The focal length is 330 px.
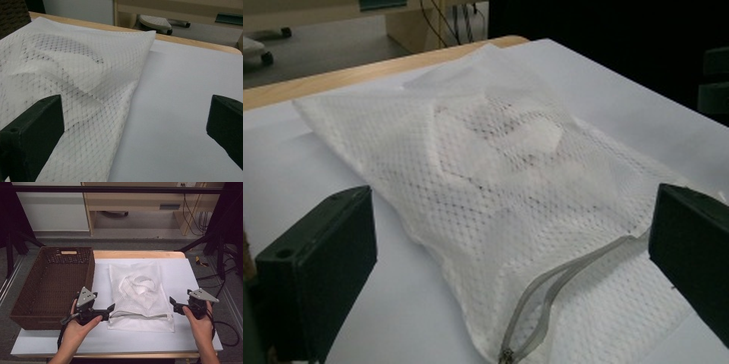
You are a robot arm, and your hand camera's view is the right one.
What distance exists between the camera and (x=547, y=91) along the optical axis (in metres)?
0.39

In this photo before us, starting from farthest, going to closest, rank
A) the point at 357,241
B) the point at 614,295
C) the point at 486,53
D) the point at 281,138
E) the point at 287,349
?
the point at 486,53, the point at 281,138, the point at 614,295, the point at 357,241, the point at 287,349

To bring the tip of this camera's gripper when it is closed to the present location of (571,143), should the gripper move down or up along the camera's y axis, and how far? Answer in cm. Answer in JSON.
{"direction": "up", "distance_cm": 4.2}

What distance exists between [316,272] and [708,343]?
0.26m

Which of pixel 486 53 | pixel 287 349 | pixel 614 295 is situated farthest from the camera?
pixel 486 53

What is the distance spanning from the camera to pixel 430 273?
242 millimetres

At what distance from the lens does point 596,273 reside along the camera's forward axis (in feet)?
0.84

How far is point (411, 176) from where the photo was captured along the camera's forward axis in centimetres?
25.5

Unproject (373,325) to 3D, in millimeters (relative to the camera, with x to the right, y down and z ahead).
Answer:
(-74, 94, 212)

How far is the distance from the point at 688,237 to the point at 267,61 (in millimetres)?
1962

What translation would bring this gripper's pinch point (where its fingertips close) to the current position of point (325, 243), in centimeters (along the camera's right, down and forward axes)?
(-4.2, 0.6, -4.3)

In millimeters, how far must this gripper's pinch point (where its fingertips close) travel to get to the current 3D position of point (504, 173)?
151

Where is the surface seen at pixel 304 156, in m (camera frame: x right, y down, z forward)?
(-0.177, -0.024, 0.316)

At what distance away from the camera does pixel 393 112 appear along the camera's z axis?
0.29 m

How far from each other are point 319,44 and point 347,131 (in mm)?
1814

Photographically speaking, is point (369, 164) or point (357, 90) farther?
point (357, 90)

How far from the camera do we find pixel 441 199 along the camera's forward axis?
24.4 cm

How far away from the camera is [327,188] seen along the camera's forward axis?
290mm

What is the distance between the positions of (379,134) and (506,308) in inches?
7.07

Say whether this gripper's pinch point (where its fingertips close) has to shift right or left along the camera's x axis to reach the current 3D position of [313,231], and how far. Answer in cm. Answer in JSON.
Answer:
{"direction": "left", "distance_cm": 4.5}

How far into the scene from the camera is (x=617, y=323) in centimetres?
23.0

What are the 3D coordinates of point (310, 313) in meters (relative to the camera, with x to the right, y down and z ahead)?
(-0.035, 0.026, 0.064)

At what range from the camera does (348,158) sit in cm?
29.6

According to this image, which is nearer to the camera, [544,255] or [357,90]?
[544,255]

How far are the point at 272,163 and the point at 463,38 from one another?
1.70m

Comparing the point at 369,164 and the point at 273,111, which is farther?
the point at 273,111
